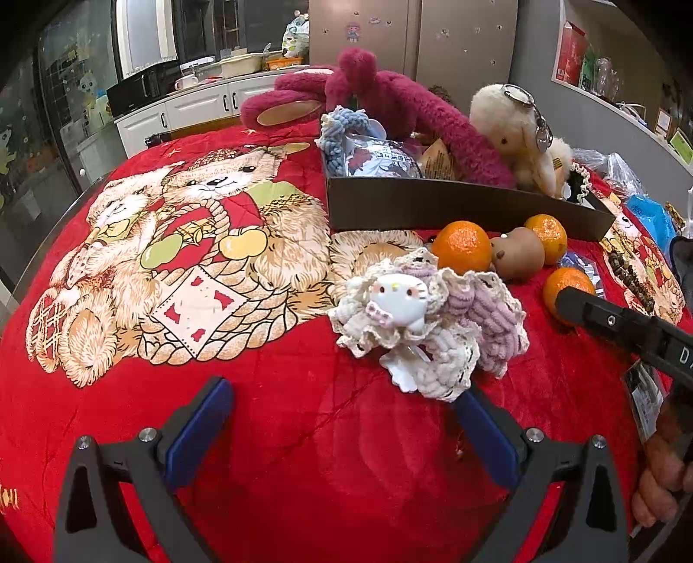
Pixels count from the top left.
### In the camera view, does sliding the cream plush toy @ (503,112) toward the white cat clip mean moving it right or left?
left

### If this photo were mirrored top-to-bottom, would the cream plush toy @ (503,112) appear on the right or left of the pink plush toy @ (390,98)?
right

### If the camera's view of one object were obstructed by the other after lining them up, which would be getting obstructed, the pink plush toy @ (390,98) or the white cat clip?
the pink plush toy

